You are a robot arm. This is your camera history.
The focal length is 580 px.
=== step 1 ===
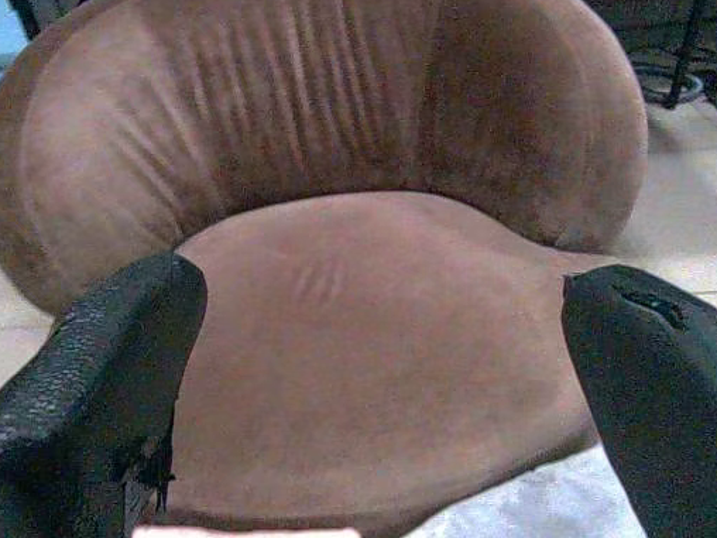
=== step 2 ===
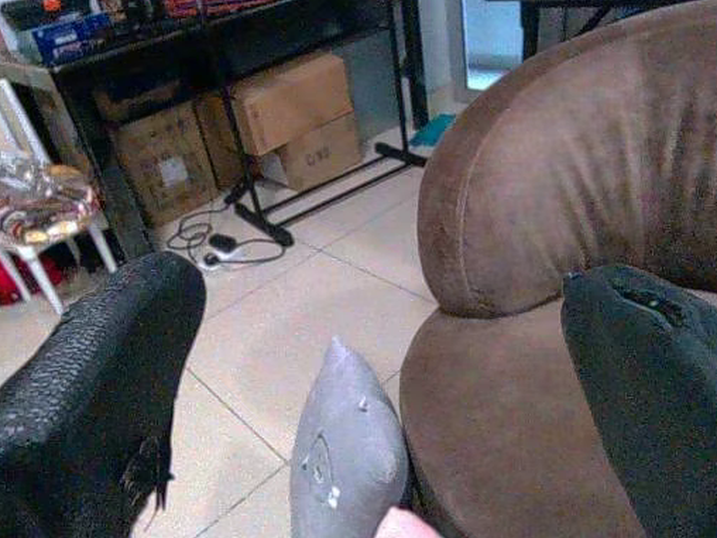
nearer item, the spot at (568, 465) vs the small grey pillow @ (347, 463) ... spot at (568, 465)
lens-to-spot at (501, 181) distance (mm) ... 752
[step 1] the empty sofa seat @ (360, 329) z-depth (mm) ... 657
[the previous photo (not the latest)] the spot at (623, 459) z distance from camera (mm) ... 87
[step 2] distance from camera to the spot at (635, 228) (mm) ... 800
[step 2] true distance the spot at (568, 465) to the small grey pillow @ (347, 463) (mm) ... 244
